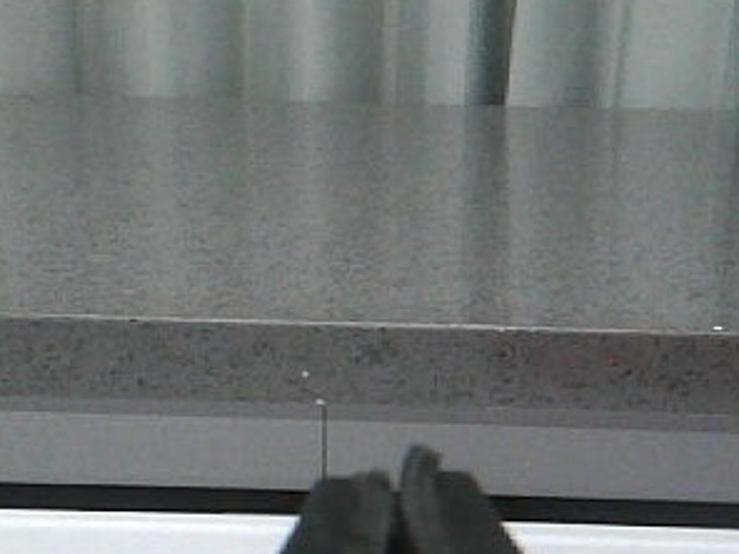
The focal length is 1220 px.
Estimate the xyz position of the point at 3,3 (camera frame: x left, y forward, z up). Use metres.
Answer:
(0.339, 1.146, 0.254)

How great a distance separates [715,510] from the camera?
58.0 centimetres

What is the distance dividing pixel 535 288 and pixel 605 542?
0.419 ft

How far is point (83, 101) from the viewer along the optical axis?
1151mm

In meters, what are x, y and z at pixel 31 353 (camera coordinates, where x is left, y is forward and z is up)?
(0.154, 0.561, -0.035)

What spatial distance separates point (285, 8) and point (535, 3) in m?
0.235

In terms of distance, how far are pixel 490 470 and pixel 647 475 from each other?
7.4cm

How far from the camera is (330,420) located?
1.860 feet

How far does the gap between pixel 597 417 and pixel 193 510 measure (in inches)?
7.81

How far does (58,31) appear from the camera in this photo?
3.868 feet

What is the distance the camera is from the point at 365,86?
3.925 ft

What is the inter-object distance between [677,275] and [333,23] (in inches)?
23.99

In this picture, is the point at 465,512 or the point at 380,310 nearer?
the point at 465,512

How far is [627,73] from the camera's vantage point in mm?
1163

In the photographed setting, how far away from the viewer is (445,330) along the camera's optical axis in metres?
0.547

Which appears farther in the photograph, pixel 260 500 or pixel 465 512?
pixel 260 500

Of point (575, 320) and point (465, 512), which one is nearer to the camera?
point (465, 512)

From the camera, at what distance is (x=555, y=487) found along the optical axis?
57.8 cm

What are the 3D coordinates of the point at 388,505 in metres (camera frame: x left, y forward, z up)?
(-0.002, 0.117, -0.022)

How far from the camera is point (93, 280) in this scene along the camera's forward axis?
1.994ft

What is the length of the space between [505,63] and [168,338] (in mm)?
708
